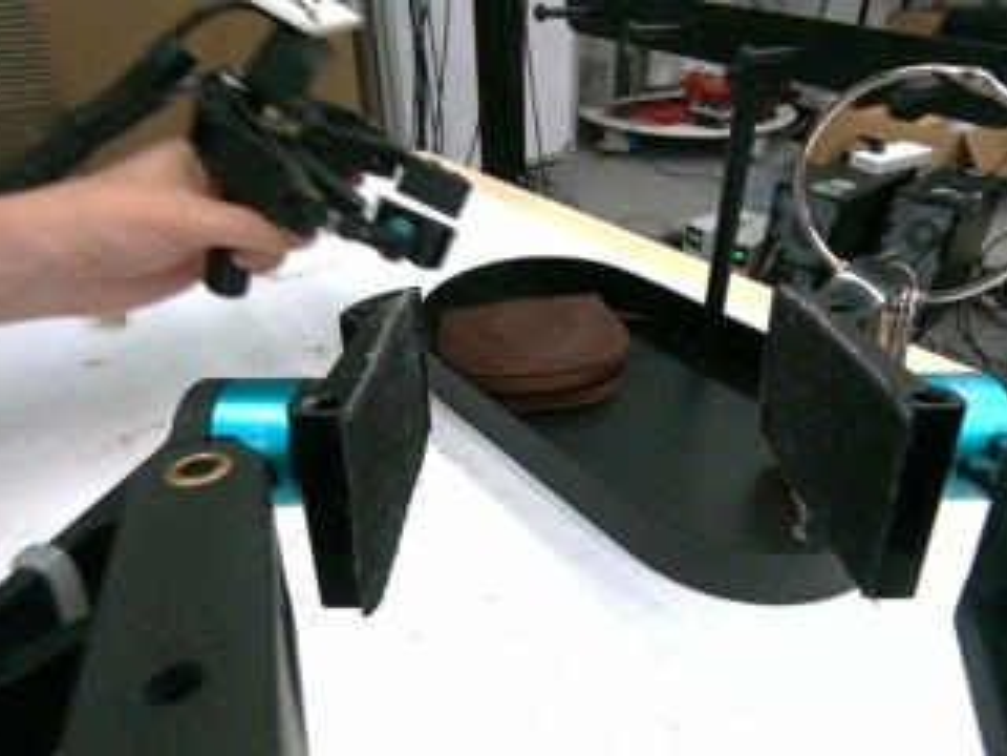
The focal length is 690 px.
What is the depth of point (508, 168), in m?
1.517
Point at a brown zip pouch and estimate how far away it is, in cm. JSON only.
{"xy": [539, 351], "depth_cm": 37.1}
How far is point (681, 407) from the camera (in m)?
0.377
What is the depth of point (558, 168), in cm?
284.5
